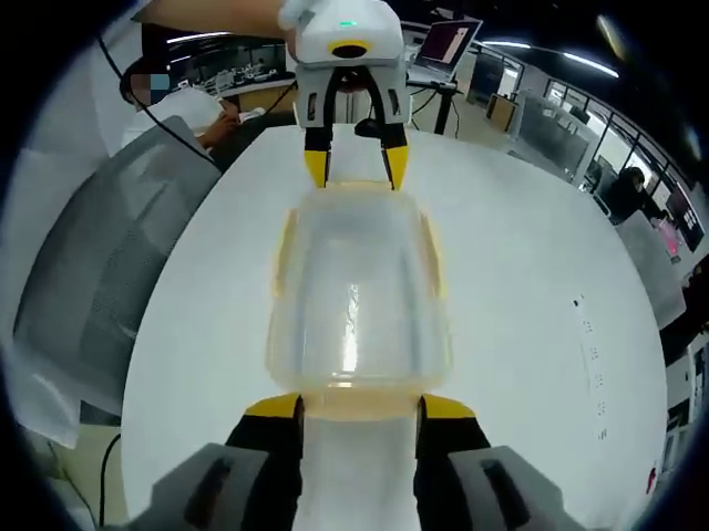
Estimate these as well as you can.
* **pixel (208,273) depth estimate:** 23.1 cm
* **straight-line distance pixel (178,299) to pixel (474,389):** 32.1 cm
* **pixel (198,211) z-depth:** 29.3 cm
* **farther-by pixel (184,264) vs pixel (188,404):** 8.4 cm
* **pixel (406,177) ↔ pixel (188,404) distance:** 42.1 cm
